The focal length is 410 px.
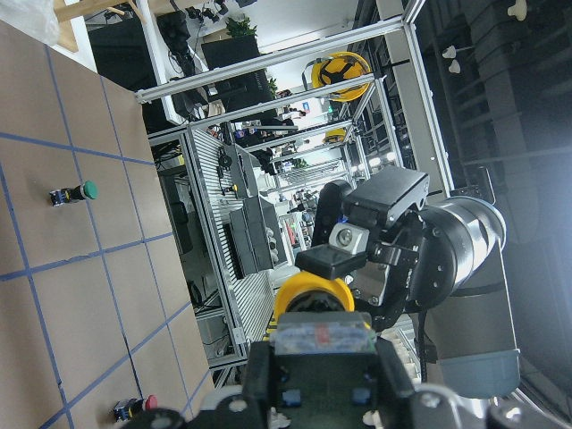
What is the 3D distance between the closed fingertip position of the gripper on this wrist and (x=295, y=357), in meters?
0.04

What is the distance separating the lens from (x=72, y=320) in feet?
2.54

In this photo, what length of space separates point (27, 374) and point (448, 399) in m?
0.71

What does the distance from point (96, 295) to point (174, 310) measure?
408 mm

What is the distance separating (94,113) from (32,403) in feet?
2.34

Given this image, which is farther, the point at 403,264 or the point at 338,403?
the point at 403,264

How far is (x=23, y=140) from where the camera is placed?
766 millimetres

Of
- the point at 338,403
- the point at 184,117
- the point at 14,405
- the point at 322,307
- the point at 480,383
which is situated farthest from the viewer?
the point at 184,117

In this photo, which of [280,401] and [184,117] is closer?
[280,401]

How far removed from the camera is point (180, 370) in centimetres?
119.3

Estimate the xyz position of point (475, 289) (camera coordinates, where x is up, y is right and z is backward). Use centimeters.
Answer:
(-6.9, 17.6, -39.0)

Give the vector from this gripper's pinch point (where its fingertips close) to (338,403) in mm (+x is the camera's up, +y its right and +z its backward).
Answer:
(-1, 3, 30)

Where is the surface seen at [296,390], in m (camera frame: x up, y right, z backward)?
(-0.054, 0.002, -0.130)

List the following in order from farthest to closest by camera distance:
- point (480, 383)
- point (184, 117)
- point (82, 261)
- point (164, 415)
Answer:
1. point (184, 117)
2. point (82, 261)
3. point (480, 383)
4. point (164, 415)

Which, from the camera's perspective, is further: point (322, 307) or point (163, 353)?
point (163, 353)

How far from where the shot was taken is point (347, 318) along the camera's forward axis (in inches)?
5.80

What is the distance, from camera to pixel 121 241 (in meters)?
1.04

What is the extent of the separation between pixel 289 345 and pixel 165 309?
1148 mm

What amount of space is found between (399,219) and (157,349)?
0.99 meters

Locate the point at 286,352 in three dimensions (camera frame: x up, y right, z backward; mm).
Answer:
(-43, -1, -130)

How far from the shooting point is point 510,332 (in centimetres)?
39.6

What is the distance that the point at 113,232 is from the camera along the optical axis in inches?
39.84

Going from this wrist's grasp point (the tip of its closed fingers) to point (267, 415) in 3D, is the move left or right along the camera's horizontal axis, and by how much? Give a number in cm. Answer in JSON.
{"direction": "left", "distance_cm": 1.8}

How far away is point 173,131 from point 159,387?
1353 mm

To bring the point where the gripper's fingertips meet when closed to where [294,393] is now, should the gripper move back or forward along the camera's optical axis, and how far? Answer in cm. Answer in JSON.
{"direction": "back", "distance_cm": 3.1}

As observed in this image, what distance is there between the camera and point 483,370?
0.39 meters

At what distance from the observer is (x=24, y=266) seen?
68.7 cm
